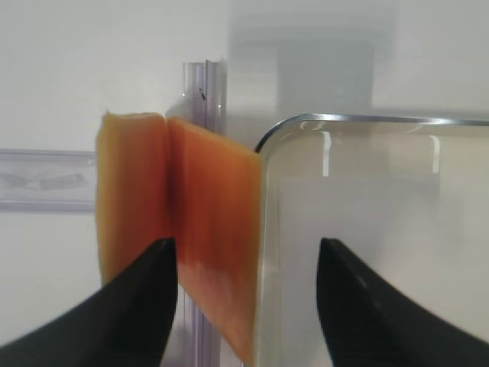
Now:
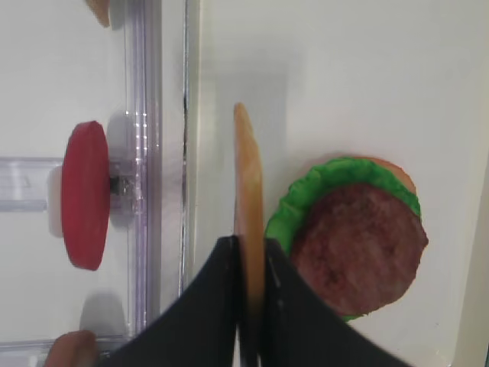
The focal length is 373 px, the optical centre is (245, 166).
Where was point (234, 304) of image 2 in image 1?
on the gripper
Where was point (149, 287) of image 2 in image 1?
out of view
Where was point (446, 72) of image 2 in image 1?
out of view
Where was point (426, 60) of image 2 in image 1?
out of view
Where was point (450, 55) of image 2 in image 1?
out of view
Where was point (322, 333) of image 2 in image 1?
on the gripper
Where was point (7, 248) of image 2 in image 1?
out of view
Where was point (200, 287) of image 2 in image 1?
on the gripper
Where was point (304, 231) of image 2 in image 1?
out of view
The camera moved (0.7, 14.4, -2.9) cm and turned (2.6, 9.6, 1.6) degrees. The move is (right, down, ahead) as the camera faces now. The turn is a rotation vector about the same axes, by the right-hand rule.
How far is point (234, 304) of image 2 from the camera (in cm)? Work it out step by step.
Same point in image 1: it moves with the camera, so can't triangulate
Depth: about 9.7 cm
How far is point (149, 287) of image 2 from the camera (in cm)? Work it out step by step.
Same point in image 1: out of view, so can't triangulate
Depth: about 26.1 cm
